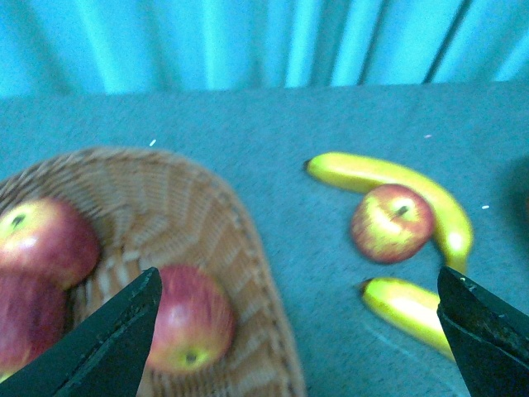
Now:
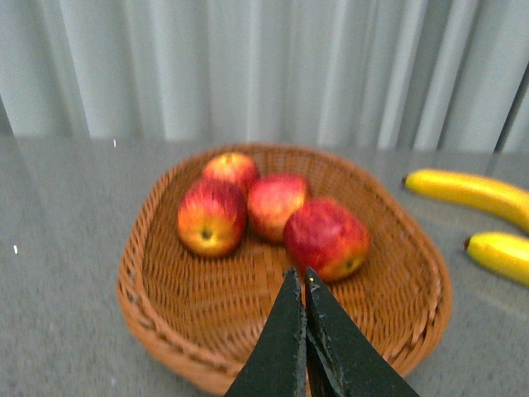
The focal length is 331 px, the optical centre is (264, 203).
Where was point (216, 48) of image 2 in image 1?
out of view
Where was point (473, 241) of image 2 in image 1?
[368, 292]
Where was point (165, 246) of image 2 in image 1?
out of view
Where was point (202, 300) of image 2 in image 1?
out of view
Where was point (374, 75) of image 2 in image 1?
out of view
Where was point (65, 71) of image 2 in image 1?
out of view
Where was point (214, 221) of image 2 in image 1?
out of view
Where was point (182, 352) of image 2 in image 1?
out of view
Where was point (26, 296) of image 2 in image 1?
out of view
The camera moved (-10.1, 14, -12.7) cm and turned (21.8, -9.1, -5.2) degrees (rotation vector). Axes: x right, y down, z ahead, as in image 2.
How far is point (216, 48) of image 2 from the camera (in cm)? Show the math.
In image 1: out of view, so can't triangulate
Depth ≈ 60.5 cm
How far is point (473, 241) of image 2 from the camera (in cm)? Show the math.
In image 1: (368, 292)
Lens distortion: small
With the camera's turn undone = (368, 292) rotated by (-21.8, 9.1, 5.2) degrees = (443, 481)
Parallax in y = 481 - 241 = 240 px
Pixels from centre = 481 - 203 = 278 px
Depth = (focal length * move down - pixels from centre * move ahead) / parallax = (331 * 14 - 278 * (-12.7)) / 240 = (4634 - (-3530.6)) / 240 = 8164.6 / 240 = 34.0 cm
